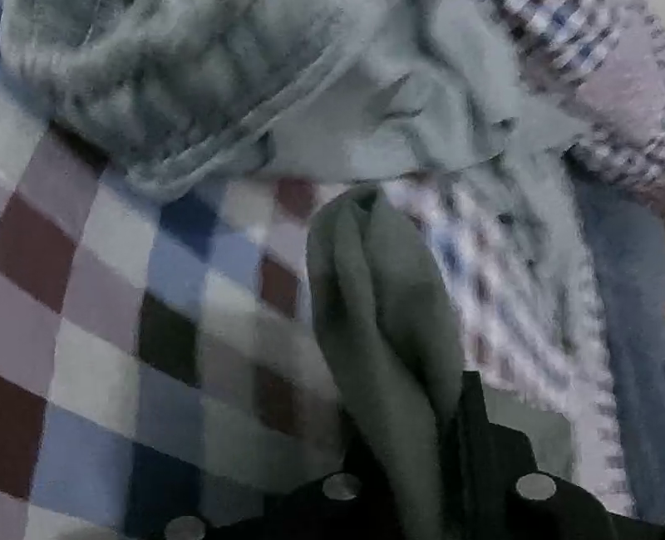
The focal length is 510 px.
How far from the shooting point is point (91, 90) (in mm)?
99

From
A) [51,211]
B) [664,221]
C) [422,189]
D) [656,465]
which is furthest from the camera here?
[664,221]

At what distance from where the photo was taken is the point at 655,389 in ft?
2.606

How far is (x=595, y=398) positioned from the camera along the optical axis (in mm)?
750

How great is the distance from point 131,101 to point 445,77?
25.1 cm

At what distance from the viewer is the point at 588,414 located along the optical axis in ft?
2.196

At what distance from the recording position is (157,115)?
0.112m

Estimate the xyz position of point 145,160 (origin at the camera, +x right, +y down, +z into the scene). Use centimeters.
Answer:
(-4.9, -2.7, 12.5)

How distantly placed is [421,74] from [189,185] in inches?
8.27

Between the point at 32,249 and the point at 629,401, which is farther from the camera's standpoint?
the point at 629,401

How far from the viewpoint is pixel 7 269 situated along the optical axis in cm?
10.5

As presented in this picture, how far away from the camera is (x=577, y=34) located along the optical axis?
0.671 meters

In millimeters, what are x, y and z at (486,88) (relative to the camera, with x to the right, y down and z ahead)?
(108, -132, 342)

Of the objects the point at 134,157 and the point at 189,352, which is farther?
the point at 189,352

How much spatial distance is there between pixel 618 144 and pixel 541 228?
56.2 cm

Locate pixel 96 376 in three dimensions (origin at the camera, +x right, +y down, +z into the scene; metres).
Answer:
(-0.060, 0.026, 0.116)

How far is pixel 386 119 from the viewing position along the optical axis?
0.996ft

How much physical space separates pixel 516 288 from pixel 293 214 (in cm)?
30.1

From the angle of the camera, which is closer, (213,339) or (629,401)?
(213,339)

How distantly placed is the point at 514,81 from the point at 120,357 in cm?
37.7

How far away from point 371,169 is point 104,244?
180mm

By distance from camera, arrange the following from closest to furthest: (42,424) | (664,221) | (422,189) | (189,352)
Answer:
(42,424), (189,352), (422,189), (664,221)

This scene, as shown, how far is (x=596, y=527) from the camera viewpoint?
0.207 feet
